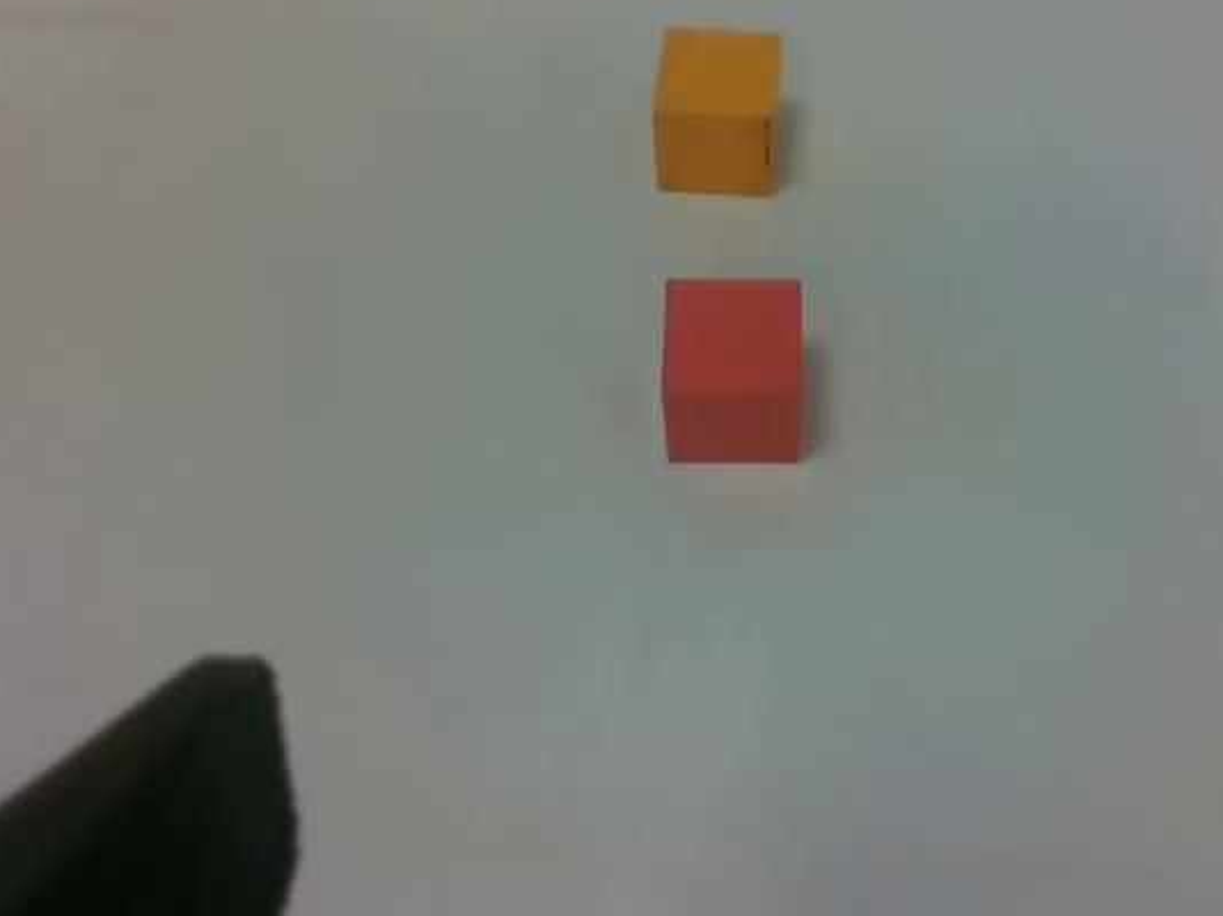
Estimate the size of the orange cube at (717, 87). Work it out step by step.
Real size: about 5.4 cm
Opposite edges: (712, 191), (720, 31)
Apparent size = sqrt((720 - 712)^2 + (191 - 31)^2) = 160 px
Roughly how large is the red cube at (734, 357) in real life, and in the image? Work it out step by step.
Real size: about 5.4 cm
Opposite edges: (734, 280), (734, 461)
Apparent size = 461 - 280 = 181 px
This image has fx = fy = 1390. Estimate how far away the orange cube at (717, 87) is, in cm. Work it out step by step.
Distance from the camera = focal length * real size / apparent size = 1390 * 5.4 / 160 = 46.9 cm
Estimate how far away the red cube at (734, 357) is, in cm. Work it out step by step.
Distance from the camera = focal length * real size / apparent size = 1390 * 5.4 / 181 = 41.5 cm
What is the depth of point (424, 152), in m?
0.498
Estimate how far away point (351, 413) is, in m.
0.427
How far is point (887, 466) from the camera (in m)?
0.418
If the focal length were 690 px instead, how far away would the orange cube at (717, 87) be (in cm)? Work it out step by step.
Distance from the camera = focal length * real size / apparent size = 690 * 5.4 / 160 = 23.3 cm
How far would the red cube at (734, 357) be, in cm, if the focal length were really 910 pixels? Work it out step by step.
Distance from the camera = focal length * real size / apparent size = 910 * 5.4 / 181 = 27.1 cm
